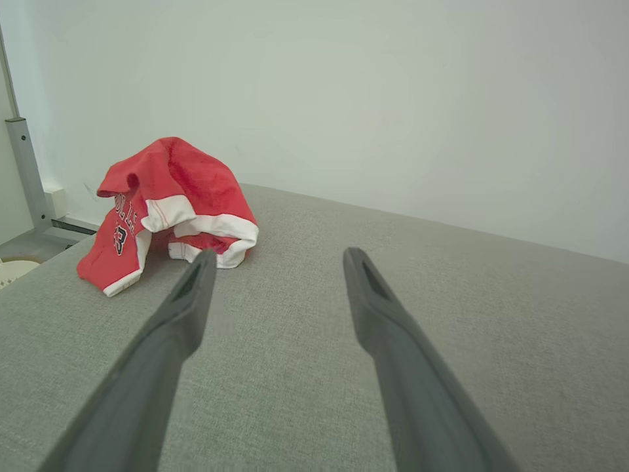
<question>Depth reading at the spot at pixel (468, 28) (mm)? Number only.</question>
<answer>589</answer>
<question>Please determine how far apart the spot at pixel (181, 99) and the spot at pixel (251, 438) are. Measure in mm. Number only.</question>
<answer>744</answer>
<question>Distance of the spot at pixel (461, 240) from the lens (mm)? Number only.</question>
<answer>476</answer>
